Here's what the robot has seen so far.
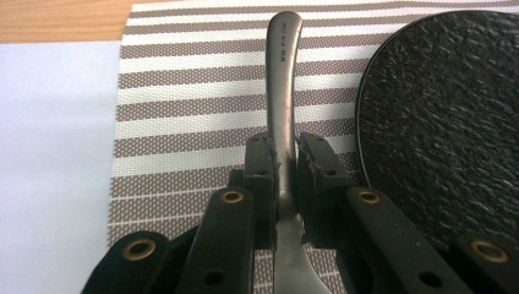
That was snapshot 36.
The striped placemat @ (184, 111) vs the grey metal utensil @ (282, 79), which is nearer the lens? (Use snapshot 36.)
The grey metal utensil.
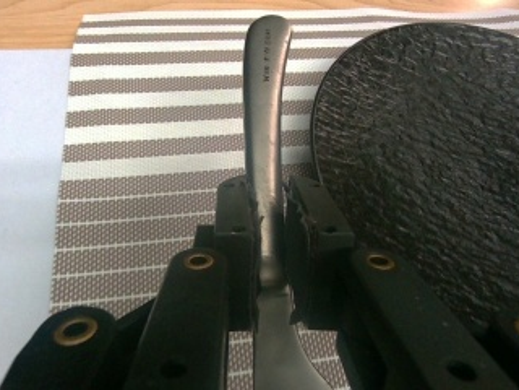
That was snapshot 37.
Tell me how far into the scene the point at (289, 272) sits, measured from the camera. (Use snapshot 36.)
8.1 cm.
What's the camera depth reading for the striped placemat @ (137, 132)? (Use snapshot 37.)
19.6 cm.
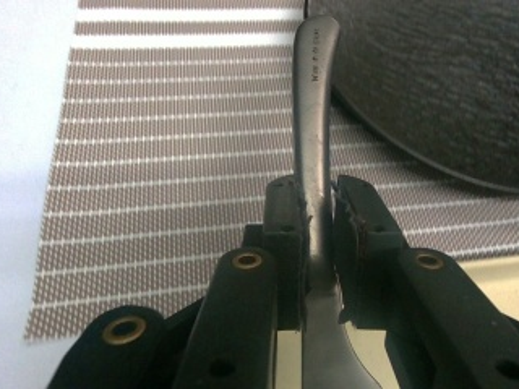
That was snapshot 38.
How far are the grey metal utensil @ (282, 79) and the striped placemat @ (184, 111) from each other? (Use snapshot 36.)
7.6 cm.
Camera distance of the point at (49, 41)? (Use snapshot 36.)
18.7 cm.
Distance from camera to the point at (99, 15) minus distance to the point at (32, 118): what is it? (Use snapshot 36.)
4.6 cm.
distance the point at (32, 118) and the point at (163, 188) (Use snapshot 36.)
8.9 cm.
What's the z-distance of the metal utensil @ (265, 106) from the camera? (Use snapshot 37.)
11.1 cm.
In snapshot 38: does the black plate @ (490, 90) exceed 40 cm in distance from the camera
No.
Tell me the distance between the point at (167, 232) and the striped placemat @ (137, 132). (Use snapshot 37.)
6.4 cm.
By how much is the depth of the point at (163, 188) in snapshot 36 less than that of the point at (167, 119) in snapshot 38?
4.1 cm.
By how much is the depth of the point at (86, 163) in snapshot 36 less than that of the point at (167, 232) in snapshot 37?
2.8 cm.
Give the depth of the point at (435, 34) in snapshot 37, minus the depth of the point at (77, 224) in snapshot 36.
10.3 cm.
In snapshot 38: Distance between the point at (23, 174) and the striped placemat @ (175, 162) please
6.8 cm.
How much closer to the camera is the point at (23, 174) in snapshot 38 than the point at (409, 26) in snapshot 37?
6.6 cm.
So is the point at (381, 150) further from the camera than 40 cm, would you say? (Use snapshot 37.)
No.
